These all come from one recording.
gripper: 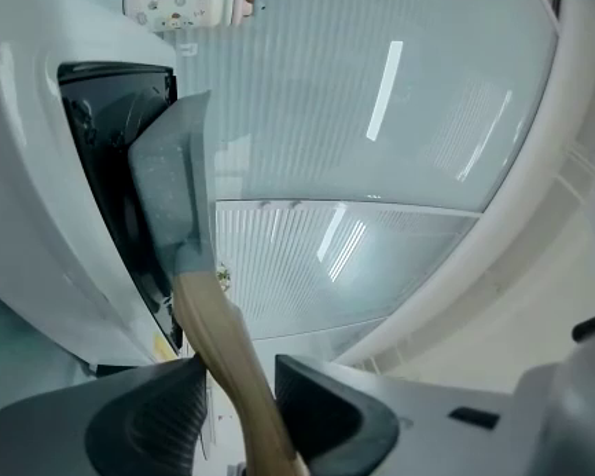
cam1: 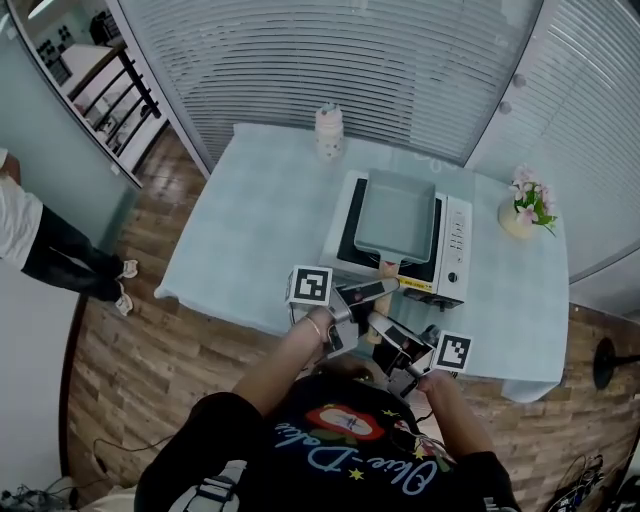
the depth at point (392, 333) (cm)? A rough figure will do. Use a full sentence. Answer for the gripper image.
Point (392, 333) has a depth from the camera of 238 centimetres.
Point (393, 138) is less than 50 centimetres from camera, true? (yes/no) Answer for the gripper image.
no
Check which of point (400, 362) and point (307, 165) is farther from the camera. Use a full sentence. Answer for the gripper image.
In terms of distance to the camera, between point (400, 362) and point (307, 165) the larger belongs to point (400, 362).
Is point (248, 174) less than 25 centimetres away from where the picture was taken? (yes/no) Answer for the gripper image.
no
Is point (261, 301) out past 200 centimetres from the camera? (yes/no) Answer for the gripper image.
no
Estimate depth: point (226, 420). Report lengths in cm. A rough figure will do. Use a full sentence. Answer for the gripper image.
The range from the camera to point (226, 420) is 211 centimetres.
